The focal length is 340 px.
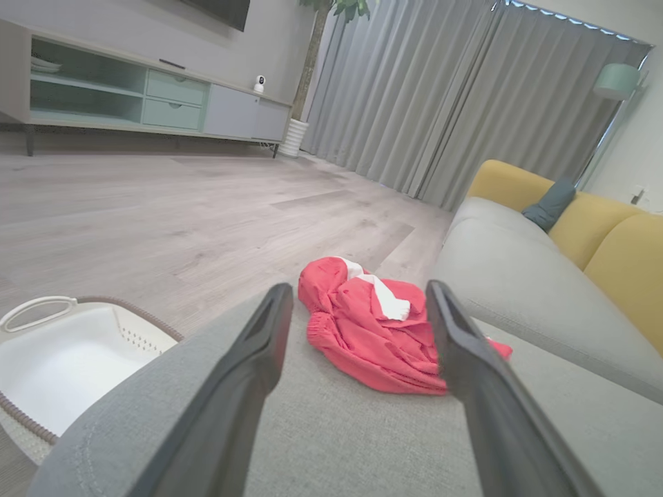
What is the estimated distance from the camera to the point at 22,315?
57.7cm

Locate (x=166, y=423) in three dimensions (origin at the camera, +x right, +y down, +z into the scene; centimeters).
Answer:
(-12.1, 12.9, 24.8)

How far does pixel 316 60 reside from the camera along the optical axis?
11.683 feet

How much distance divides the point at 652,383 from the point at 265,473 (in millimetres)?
796

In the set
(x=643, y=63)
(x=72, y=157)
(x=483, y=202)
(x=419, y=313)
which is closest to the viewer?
(x=419, y=313)

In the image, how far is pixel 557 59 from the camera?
3.086m

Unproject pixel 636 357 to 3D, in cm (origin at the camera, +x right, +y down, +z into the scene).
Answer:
(64.7, 23.2, 64.2)

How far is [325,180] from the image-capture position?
10.064ft

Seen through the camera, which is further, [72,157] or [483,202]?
[483,202]

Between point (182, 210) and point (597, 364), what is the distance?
4.996 ft

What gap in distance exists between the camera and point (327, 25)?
3554 mm

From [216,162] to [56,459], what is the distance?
237.9 centimetres

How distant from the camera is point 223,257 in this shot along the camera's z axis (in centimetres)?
124.1

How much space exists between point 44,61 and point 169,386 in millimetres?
1825

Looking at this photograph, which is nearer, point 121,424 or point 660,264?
point 121,424

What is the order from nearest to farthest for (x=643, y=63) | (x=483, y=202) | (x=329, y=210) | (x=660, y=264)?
1. (x=660, y=264)
2. (x=329, y=210)
3. (x=483, y=202)
4. (x=643, y=63)

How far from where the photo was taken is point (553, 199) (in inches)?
87.49

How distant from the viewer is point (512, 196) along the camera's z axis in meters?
2.646

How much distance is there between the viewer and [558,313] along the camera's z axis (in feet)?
2.327

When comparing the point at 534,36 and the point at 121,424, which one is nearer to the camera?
the point at 121,424

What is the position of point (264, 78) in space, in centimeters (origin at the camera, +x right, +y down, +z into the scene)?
(-59.3, -151.4, 309.8)

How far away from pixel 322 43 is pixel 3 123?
290.3cm

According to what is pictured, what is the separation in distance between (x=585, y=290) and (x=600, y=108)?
3115 mm
